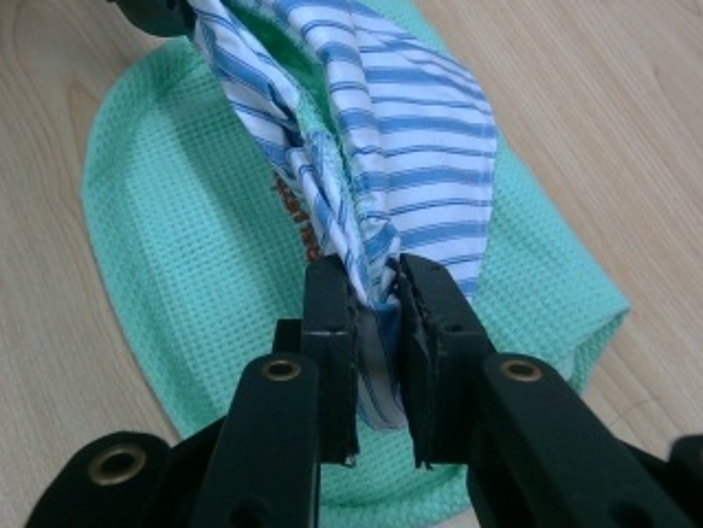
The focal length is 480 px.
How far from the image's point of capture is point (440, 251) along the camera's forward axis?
0.112m

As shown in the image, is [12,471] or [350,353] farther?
[12,471]

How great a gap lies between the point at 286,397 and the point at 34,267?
0.116 m

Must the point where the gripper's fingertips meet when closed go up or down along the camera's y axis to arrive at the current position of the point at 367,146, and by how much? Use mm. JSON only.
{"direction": "up", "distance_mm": 29}

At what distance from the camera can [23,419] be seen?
0.410 feet

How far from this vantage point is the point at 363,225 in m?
0.095

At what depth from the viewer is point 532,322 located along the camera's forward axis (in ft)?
0.506

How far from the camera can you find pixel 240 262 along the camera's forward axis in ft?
0.492

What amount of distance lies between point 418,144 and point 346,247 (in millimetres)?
36

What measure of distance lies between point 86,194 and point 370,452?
116 mm

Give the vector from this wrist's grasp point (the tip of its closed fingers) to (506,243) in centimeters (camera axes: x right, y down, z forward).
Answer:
(4.8, -1.3, 5.0)

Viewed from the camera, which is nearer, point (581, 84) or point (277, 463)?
point (277, 463)

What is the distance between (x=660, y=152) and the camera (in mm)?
205

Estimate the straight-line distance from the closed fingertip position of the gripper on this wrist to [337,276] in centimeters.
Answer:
2.3

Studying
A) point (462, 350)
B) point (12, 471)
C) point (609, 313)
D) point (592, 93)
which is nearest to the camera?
point (462, 350)

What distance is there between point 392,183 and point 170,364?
0.083 m

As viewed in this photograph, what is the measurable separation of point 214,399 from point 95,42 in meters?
0.135

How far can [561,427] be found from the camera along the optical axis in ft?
0.193

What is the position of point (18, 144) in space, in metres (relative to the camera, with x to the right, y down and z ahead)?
(-0.109, -0.039, 0.150)

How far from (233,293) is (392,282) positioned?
0.220 feet

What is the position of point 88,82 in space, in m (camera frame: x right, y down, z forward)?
(-0.092, -0.064, 0.163)

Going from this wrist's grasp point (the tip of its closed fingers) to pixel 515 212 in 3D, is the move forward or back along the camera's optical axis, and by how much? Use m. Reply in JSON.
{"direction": "forward", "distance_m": 0.052}

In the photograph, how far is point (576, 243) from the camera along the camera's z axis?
0.543 feet

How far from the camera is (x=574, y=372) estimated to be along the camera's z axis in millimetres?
162

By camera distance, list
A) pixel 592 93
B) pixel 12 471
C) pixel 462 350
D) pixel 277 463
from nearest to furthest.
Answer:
pixel 277 463 < pixel 462 350 < pixel 12 471 < pixel 592 93

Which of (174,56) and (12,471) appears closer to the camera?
(12,471)

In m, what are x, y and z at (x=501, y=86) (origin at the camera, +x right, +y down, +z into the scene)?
(0.062, -0.073, 0.200)
